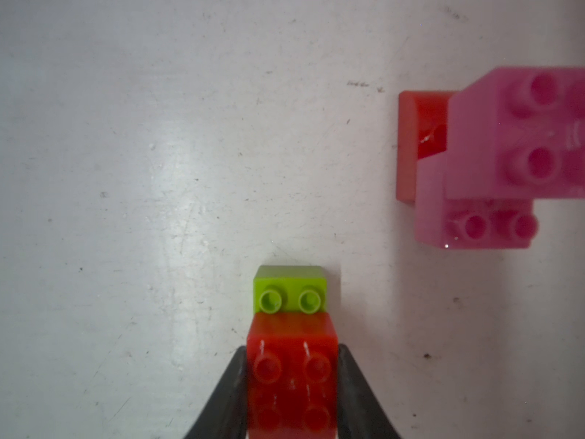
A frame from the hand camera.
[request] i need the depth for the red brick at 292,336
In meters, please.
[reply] 0.086
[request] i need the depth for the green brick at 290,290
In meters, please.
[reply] 0.102
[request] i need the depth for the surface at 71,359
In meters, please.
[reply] 0.127
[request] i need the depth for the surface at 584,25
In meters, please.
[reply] 0.114
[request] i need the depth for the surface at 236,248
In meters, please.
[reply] 0.122
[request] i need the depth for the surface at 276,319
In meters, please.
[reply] 0.096
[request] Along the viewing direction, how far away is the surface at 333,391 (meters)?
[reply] 0.086
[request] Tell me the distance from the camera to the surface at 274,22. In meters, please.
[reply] 0.114
